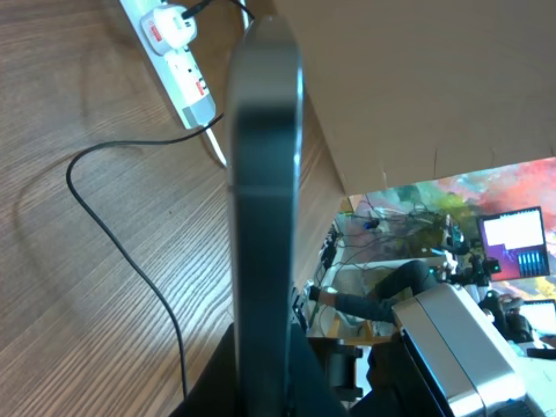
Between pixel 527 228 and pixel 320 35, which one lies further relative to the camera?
pixel 527 228

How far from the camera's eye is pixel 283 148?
0.05 m

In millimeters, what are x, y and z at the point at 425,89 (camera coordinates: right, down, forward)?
(292, -235, 751)

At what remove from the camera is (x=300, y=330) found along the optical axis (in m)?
0.09

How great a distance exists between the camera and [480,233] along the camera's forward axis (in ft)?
7.25

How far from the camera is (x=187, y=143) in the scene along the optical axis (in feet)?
1.69

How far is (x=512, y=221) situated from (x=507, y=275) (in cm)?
36.4

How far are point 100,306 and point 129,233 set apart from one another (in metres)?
0.08

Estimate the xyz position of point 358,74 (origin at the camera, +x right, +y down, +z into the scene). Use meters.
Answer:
(0.166, -0.277, 0.781)

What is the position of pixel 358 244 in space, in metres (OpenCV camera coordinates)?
(0.564, 0.257, 2.666)

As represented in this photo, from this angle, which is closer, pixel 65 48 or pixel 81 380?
pixel 81 380

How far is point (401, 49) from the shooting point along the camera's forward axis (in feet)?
2.37

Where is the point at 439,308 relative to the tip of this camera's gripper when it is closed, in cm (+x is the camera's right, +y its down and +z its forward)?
(6.1, 0.1, 3.9)

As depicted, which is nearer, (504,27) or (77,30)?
(77,30)

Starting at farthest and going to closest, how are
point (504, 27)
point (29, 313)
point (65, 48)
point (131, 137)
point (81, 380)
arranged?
point (504, 27)
point (131, 137)
point (65, 48)
point (81, 380)
point (29, 313)

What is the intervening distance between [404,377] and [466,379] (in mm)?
62

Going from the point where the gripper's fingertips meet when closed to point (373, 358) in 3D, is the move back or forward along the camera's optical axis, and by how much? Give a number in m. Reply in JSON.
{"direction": "forward", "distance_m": 0.098}

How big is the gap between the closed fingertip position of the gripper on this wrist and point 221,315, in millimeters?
456

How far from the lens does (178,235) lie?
0.48m

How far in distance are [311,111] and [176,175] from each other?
46.1cm

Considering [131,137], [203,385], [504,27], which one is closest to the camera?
[203,385]

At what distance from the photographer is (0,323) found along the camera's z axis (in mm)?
301

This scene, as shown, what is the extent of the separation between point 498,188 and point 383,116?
5.595 feet

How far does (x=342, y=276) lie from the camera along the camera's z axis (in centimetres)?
254.9

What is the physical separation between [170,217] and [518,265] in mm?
2354

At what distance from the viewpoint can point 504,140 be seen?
75.5 cm

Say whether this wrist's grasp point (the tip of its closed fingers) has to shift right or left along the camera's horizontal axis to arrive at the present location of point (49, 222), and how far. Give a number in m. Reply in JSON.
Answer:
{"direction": "left", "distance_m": 0.212}
